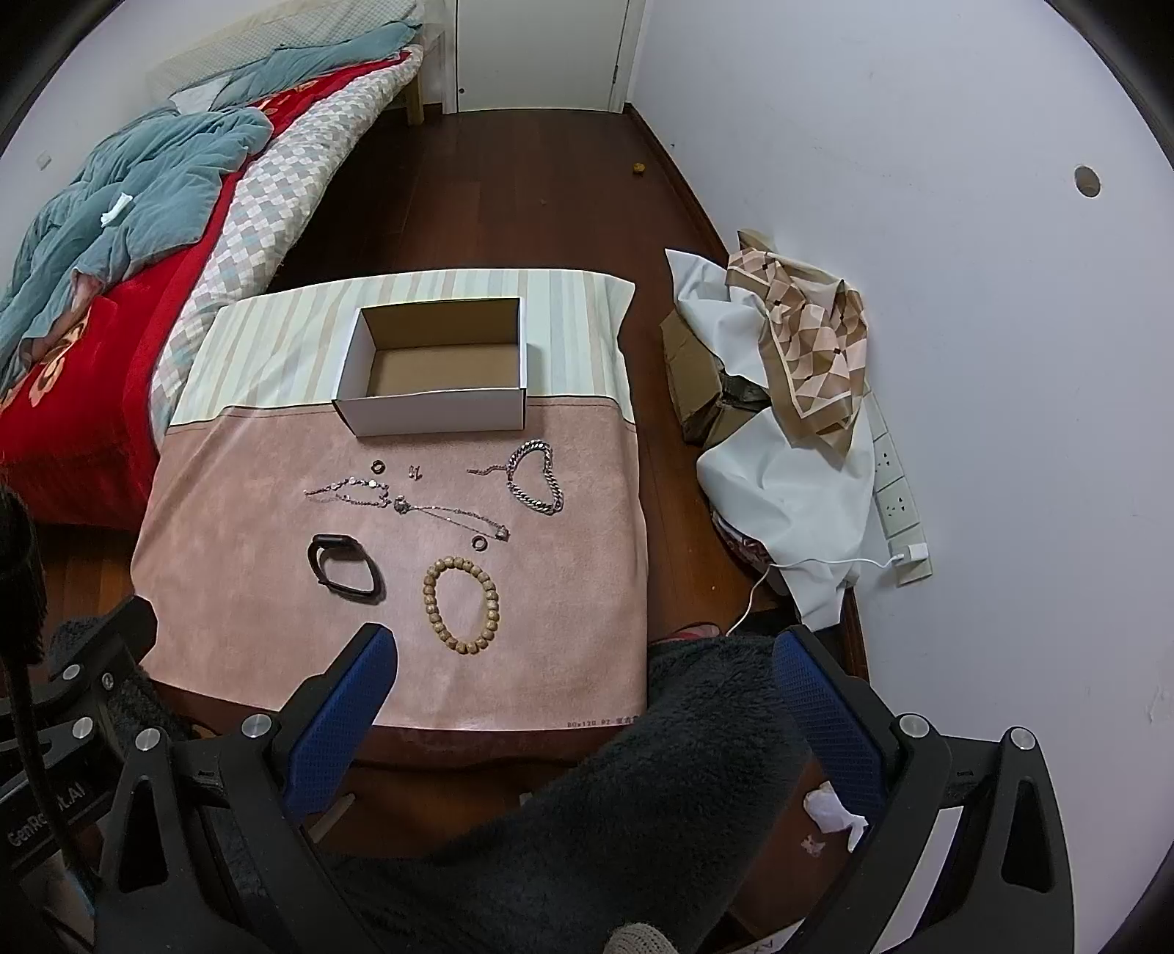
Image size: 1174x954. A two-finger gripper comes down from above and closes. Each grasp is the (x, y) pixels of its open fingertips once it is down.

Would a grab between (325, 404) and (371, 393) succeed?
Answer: Yes

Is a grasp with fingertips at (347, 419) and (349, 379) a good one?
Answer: No

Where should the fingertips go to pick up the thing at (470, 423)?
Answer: [[403, 434], [416, 390]]

